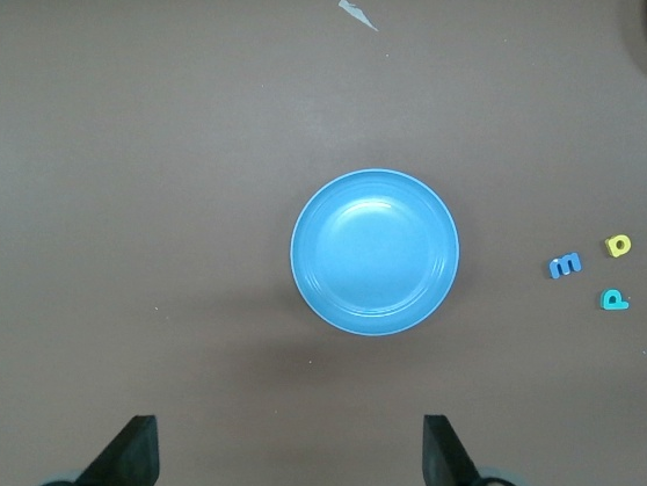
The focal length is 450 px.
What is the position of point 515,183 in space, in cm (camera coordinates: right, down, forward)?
(23.1, -7.1, 54.3)

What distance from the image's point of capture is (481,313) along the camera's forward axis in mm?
560

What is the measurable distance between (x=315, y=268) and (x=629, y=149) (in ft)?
1.316

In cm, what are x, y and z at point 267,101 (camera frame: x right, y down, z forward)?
(-6.7, -16.7, 53.5)

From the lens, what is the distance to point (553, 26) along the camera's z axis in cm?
52.5

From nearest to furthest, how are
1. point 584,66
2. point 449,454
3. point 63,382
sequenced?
1. point 449,454
2. point 584,66
3. point 63,382

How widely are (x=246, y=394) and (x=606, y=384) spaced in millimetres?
463

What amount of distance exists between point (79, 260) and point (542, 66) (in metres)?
0.605

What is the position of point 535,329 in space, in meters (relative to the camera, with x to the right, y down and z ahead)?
(0.266, 0.110, 0.562)

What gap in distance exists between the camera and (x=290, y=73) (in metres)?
0.531

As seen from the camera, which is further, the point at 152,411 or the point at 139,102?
the point at 152,411

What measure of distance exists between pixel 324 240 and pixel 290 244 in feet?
0.146

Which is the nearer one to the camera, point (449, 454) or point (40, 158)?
point (449, 454)

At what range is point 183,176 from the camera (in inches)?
21.42

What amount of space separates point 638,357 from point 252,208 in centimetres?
52.3

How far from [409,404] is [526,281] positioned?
0.214 metres

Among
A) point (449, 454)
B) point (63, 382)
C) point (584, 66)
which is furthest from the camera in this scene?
point (63, 382)

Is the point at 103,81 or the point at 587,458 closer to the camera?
the point at 103,81

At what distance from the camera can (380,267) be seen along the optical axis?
547 mm

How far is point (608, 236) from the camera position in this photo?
21.64 inches

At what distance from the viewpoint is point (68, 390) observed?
1.878 ft

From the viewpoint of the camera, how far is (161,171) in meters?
0.544

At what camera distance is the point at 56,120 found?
0.538 m
